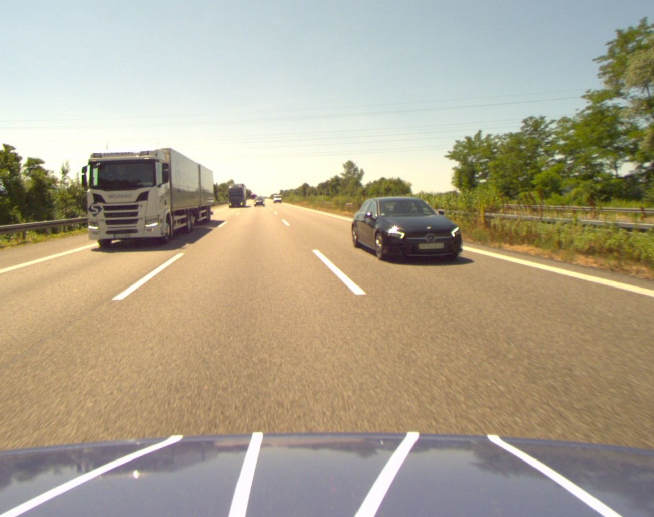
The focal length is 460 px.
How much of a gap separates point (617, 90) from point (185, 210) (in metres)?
44.0

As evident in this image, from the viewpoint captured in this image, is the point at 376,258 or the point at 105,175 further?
the point at 105,175

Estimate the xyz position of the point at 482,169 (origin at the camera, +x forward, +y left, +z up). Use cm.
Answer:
(6444, -2008, 1229)

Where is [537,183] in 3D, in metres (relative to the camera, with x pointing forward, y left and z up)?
(50.19, -20.86, 7.92)

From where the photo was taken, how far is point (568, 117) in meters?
52.7

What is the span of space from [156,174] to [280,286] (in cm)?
822

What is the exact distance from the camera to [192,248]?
14.8 m

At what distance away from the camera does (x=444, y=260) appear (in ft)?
37.8

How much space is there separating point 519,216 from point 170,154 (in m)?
12.3

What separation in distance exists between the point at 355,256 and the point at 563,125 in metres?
43.7

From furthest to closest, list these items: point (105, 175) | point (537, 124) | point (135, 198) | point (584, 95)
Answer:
1. point (537, 124)
2. point (584, 95)
3. point (105, 175)
4. point (135, 198)

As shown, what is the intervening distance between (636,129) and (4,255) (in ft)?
177

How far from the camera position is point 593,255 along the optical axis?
35.5ft

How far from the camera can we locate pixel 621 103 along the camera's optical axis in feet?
151

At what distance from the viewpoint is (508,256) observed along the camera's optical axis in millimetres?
12114

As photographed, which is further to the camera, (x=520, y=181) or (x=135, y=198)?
(x=520, y=181)

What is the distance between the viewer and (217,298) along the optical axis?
7.54m

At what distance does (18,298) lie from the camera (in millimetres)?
7568

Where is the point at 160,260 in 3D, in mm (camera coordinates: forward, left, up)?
(12104, 4641, -56)

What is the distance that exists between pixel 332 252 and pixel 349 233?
4.85 ft

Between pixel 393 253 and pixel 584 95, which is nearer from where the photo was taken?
pixel 393 253

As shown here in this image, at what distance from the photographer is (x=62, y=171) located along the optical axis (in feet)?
92.8

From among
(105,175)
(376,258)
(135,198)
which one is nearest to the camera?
(376,258)
